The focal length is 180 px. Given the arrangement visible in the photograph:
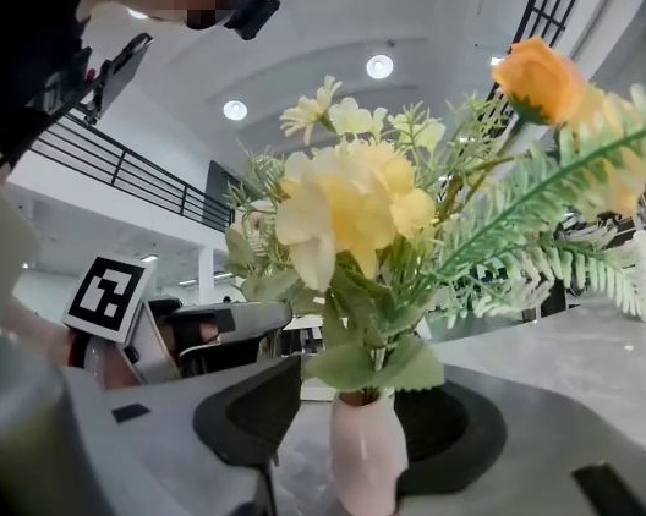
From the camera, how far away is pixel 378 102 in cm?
404.3

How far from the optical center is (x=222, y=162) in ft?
15.94

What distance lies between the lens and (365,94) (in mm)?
3867

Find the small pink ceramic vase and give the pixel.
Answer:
(368,454)

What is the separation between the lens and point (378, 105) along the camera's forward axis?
4161mm

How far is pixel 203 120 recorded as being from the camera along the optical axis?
383.0 centimetres

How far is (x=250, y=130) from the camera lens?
14.990ft

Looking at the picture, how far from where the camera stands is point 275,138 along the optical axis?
500.9cm

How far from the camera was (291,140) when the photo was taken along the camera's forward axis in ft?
16.96
